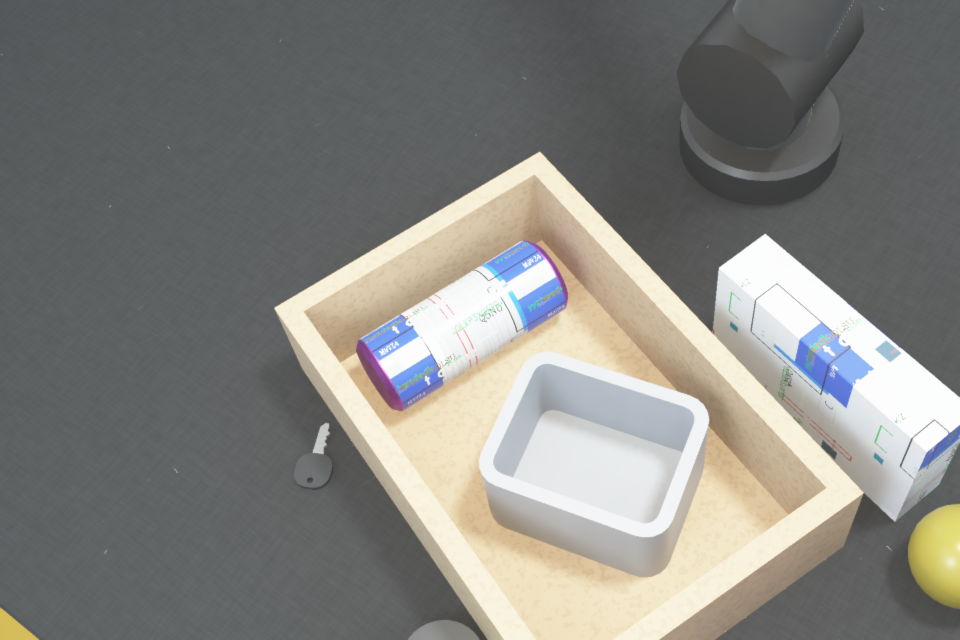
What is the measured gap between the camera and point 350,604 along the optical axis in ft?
2.35

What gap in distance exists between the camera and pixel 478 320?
754 millimetres

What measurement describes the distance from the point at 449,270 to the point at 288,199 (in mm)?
159

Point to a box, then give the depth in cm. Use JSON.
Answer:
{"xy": [837, 376], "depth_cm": 66.2}

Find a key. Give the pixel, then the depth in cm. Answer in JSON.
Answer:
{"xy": [315, 464], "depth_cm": 76.6}

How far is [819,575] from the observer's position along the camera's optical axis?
0.70 metres

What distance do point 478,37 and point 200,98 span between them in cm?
22.5

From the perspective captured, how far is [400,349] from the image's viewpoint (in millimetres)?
744

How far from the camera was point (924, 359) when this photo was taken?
76.3 cm

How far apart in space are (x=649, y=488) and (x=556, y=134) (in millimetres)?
294

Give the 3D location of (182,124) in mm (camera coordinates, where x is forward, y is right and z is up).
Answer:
(942, -232, 152)

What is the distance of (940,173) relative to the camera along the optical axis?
83.8 cm

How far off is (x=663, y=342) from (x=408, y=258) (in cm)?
16.8

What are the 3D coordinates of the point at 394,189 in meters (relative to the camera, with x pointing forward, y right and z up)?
(0.884, -0.062, 0.095)

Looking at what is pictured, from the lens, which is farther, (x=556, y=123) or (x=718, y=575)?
(x=556, y=123)

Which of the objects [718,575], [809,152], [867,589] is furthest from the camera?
[809,152]

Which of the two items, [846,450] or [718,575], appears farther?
[846,450]

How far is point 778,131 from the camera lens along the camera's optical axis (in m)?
0.77

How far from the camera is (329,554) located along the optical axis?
2.413ft
